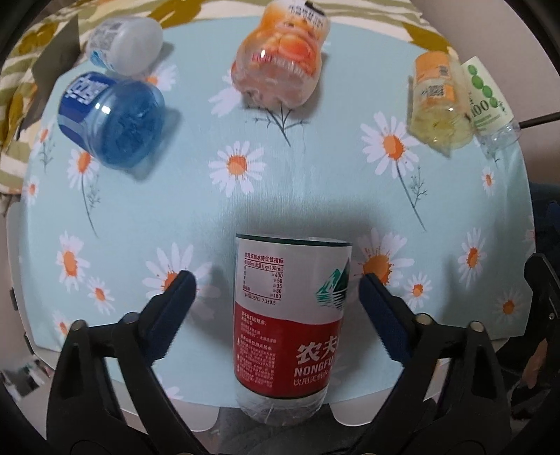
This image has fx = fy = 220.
What's the distance to the spot at column 356, row 93 from the camera position? Round it.
=> Approximately 6 inches.
What's the distance to the spot at column 309, row 75 from the camera position? Round it.
=> Approximately 4 inches.
What's the distance to the spot at column 304, row 256 from the camera position? Round it.
=> Approximately 4 inches.
What's the distance to the spot at column 323, row 223 from the camera position? Round it.
=> Approximately 6 inches.
What's the distance to the spot at column 370, row 61 from the camera position? Round it.
=> Approximately 6 inches.
What's the distance to the spot at column 434, row 93 from the camera position? Round it.
=> Approximately 5 inches.
Estimate depth: the spot at column 281, row 273. Round it.
=> Approximately 4 inches.
